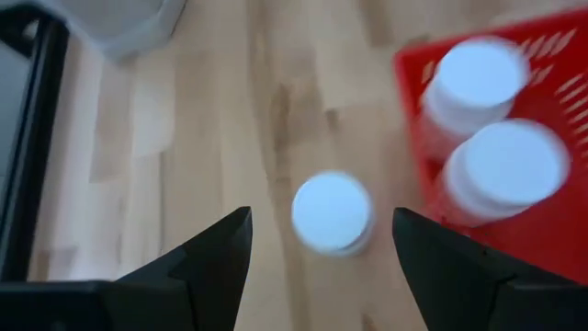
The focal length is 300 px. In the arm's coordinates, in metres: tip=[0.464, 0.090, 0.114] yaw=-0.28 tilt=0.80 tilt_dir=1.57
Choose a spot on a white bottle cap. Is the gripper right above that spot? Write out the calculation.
White bottle cap: at (332, 205)
Going straight down, the gripper lands at: (335, 233)
Gap right in the image ≈ -0.001 m
Gap up in the image ≈ 0.012 m
Image right, in the arm's axes = (cos(yaw), sin(yaw)) = (cos(-0.28), sin(-0.28)) = (0.961, -0.276)
Image up, in the arm's axes = (-sin(yaw), cos(yaw)) = (0.276, 0.961)
Move = gap right × image right + gap up × image up = -0.001 × (0.961, -0.276) + 0.012 × (0.276, 0.961) = (0.002, 0.012) m
Target = tip + move = (0.464, 0.090) + (0.002, 0.012) = (0.466, 0.102) m
Length of the move = √(0.002² + 0.012²) = 0.012 m
Lined up (within 0.02 m)? 0.012 < 0.02, so yes
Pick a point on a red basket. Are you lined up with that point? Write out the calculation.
Red basket: at (542, 235)
Going straight down, the gripper lands at: (335, 233)
Gap right in the image ≈ 0.109 m
Gap up in the image ≈ 0.006 m
Image right, in the arm's axes = (cos(yaw), sin(yaw)) = (cos(-0.28), sin(-0.28)) = (0.961, -0.276)
Image up, in the arm's axes = (-sin(yaw), cos(yaw)) = (0.276, 0.961)
Move = gap right × image right + gap up × image up = 0.109 × (0.961, -0.276) + 0.006 × (0.276, 0.961) = (0.106, -0.024) m
Target = tip + move = (0.464, 0.090) + (0.106, -0.024) = (0.570, 0.066) m
Length of the move = √(0.106² + (-0.024)²) = 0.109 m
Lined up (within 0.02 m)? 0.109 ≥ 0.02, so no
